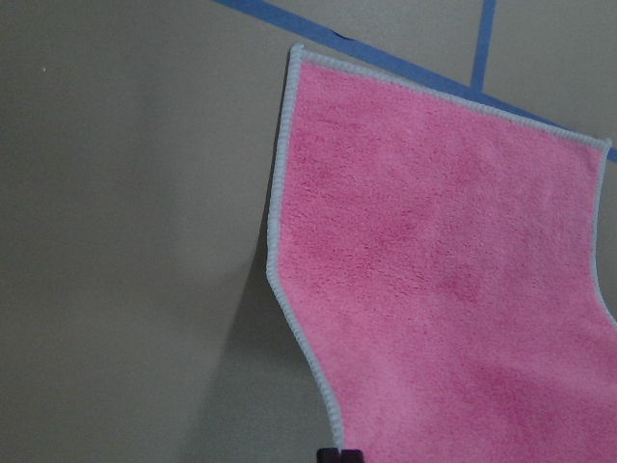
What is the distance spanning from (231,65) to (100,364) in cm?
16.1

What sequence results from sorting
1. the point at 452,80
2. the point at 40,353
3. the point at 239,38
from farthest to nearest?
the point at 452,80 > the point at 239,38 > the point at 40,353

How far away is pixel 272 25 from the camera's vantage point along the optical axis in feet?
0.781

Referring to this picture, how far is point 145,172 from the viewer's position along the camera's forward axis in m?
0.217

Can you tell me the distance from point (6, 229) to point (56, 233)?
0.064 ft

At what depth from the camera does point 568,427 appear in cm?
27.6

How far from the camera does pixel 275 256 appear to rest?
0.235 meters

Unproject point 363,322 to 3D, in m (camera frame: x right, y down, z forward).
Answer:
(0.031, 0.050, 0.251)

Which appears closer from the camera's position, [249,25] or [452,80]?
[249,25]

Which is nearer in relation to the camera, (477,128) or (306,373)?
(306,373)

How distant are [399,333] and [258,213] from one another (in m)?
0.107

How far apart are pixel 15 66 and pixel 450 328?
0.265 metres

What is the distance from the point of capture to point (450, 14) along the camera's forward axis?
0.912 ft

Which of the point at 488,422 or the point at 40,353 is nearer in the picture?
the point at 40,353

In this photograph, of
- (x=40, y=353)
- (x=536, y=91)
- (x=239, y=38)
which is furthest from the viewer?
(x=536, y=91)

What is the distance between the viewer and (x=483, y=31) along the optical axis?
28.8cm

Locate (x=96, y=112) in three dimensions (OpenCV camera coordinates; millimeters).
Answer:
(-99, -56, 208)

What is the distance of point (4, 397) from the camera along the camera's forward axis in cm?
19.7

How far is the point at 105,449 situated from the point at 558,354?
280mm

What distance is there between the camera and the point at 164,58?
0.717 feet

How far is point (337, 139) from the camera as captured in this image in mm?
251

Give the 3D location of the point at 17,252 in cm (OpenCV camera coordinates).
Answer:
(-12.8, 0.8, 19.7)

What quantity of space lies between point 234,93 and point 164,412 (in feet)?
0.541
